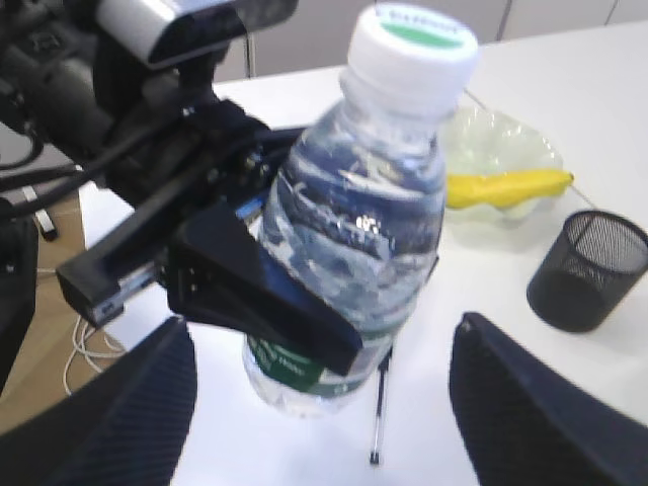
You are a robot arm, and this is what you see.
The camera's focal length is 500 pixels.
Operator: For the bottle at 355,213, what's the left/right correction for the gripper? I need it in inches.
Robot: 0.6 in to the right.
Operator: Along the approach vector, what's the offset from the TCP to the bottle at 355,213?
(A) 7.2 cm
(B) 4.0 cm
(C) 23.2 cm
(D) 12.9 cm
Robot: A
